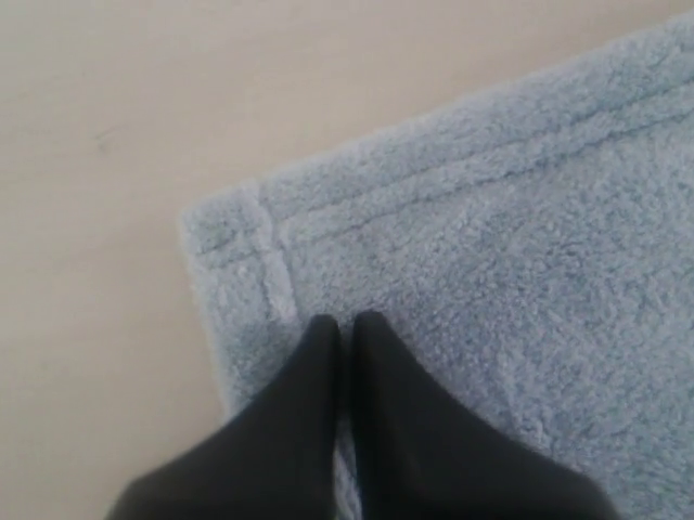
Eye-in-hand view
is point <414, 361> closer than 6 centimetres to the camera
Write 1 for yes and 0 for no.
0
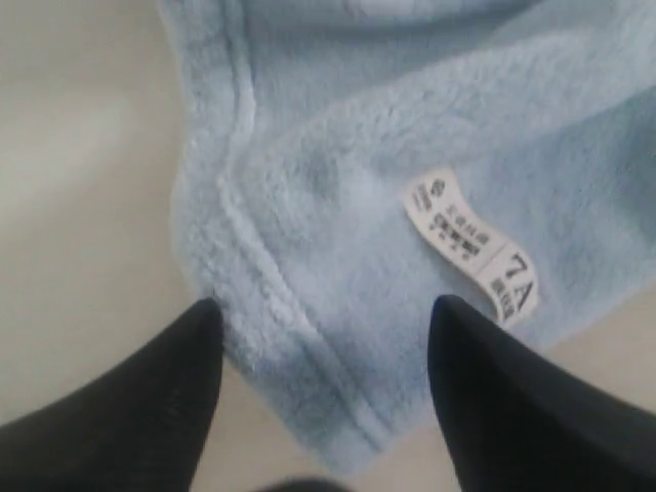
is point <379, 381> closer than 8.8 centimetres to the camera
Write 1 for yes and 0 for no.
0
